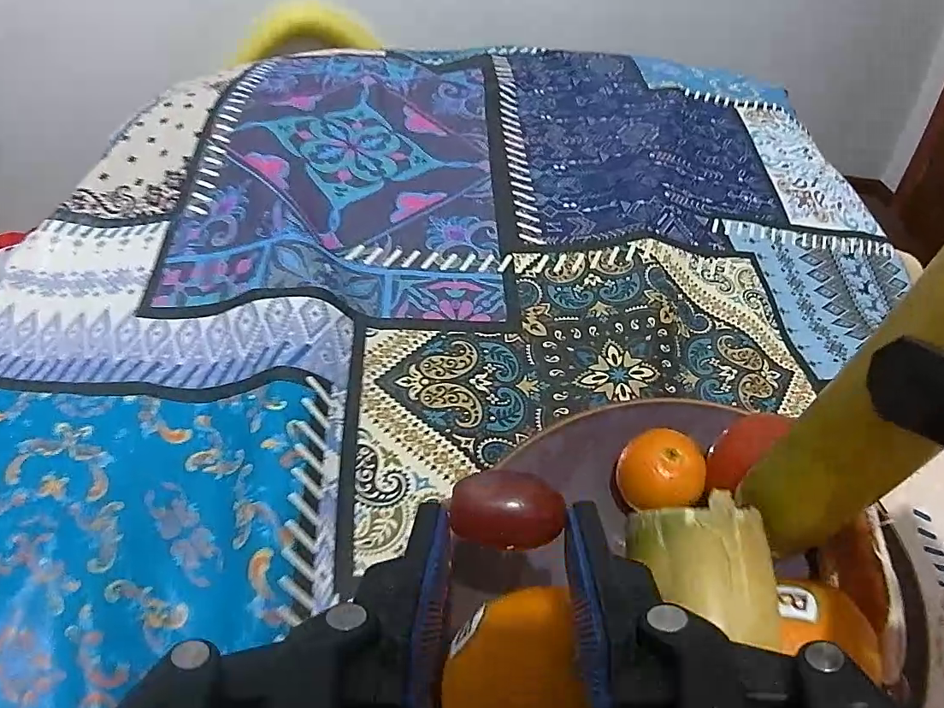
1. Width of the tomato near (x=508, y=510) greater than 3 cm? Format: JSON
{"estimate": false}
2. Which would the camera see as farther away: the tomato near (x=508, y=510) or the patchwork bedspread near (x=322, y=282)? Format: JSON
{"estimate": "patchwork bedspread"}
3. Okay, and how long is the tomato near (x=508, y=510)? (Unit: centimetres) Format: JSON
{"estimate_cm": 2.6}
